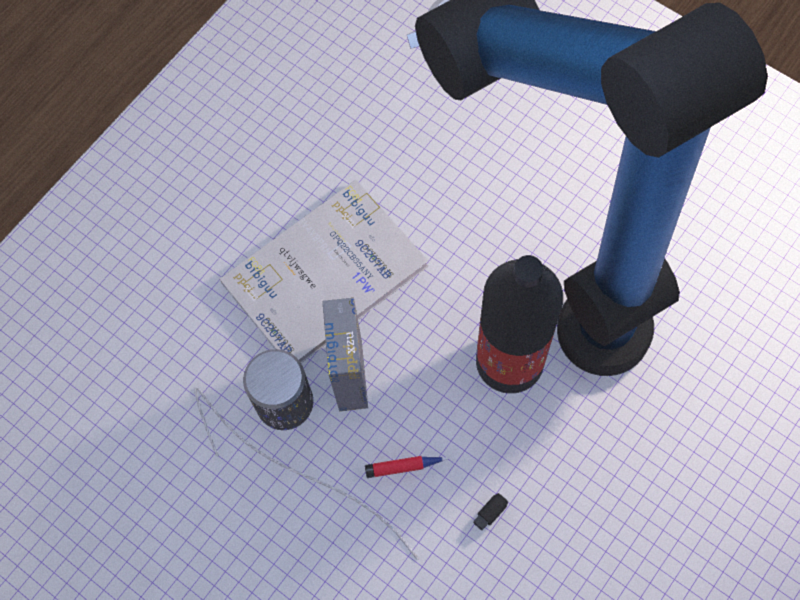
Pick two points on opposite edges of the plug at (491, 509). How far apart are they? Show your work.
Physical size: about 4.7 cm
Edges: (477, 526), (503, 497)
Apparent size = sqrt((503 - 477)^2 + (526 - 497)^2) = 39 px
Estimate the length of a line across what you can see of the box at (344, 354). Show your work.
Physical size: about 4.0 cm
Edges: (327, 356), (362, 352)
Apparent size = sqrt((362 - 327)^2 + (356 - 352)^2) = 35 px
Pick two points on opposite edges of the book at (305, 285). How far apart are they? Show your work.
Physical size: about 22.8 cm
Edges: (255, 324), (392, 220)
Apparent size = sqrt((392 - 255)^2 + (324 - 220)^2) = 172 px
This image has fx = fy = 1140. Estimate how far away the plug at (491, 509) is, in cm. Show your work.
Depth = focal length * physical size / apparent size = 1140 * 4.7 / 39 = 137.4 cm
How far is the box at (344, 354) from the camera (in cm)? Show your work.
Depth = focal length * physical size / apparent size = 1140 * 4.0 / 35 = 130.3 cm
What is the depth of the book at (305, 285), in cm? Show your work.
Depth = focal length * physical size / apparent size = 1140 * 22.8 / 172 = 151.1 cm
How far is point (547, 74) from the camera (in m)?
1.025
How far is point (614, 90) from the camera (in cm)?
94.9
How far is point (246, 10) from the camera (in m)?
1.664
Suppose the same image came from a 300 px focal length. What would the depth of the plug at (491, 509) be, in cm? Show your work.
Depth = focal length * physical size / apparent size = 300 * 4.7 / 39 = 36.2 cm
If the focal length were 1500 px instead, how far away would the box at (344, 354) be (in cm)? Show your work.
Depth = focal length * physical size / apparent size = 1500 * 4.0 / 35 = 171.4 cm
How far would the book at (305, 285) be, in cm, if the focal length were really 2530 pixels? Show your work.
Depth = focal length * physical size / apparent size = 2530 * 22.8 / 172 = 335.4 cm
